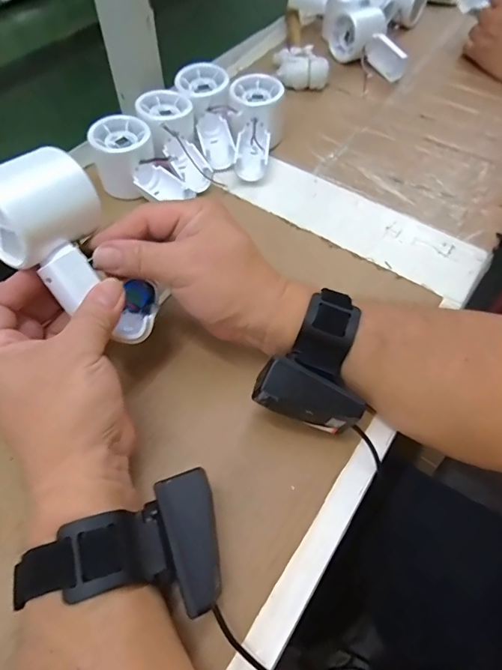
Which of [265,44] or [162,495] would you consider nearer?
[162,495]

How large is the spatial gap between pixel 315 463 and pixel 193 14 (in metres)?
1.44

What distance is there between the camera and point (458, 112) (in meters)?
0.56

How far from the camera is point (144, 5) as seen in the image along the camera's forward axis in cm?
43.9

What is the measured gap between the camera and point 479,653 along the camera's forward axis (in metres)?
0.42

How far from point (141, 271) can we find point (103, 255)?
27mm

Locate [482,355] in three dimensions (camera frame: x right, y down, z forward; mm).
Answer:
(146, 13, 273)

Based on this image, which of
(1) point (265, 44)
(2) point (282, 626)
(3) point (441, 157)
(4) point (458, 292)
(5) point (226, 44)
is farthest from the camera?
(5) point (226, 44)

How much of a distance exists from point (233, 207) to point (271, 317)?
195 mm

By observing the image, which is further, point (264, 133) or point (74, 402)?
point (264, 133)

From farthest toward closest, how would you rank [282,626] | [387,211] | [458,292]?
[387,211] → [458,292] → [282,626]

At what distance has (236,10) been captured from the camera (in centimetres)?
131.8

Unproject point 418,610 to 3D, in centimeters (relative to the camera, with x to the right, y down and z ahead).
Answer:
(17.5, 28.8, 45.3)

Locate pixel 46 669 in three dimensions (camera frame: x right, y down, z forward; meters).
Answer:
(-0.086, 0.141, 0.182)

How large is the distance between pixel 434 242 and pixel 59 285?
1.113 ft

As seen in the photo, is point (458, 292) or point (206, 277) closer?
point (206, 277)

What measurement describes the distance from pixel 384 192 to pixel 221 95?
0.20 metres

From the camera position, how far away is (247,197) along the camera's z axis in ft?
1.51

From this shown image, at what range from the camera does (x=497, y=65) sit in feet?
1.98

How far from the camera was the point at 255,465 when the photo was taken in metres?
0.30

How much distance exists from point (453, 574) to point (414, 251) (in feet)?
1.12

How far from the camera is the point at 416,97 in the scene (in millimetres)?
568

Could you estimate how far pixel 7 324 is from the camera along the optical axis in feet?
0.85
